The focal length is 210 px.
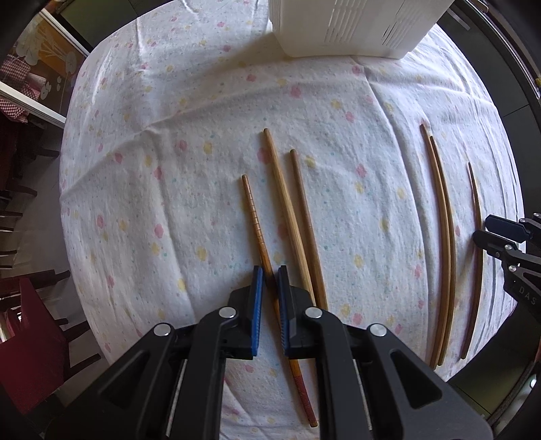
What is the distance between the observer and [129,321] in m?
0.13

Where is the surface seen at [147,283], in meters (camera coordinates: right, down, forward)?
(-0.089, 0.045, 0.129)

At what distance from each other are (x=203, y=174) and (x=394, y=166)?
0.14 m

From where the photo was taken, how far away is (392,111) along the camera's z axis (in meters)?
0.13

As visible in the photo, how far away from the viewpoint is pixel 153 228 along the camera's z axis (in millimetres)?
129

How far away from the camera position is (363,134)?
130 mm

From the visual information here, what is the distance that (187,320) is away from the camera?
0.13m

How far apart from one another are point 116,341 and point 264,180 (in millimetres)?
192

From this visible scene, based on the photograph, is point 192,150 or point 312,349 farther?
point 192,150

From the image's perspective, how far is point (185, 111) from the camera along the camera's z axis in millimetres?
131

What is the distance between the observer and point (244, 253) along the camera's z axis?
129 millimetres

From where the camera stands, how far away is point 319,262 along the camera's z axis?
0.13 m

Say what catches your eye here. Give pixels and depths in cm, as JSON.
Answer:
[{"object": "ridged chopstick", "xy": [253, 217], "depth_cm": 12.9}]

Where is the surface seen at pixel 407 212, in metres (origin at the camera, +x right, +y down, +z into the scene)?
(0.102, -0.007, 0.128)

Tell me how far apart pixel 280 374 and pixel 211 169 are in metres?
0.16

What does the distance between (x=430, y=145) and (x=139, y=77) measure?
0.27m

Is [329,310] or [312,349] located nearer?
[312,349]
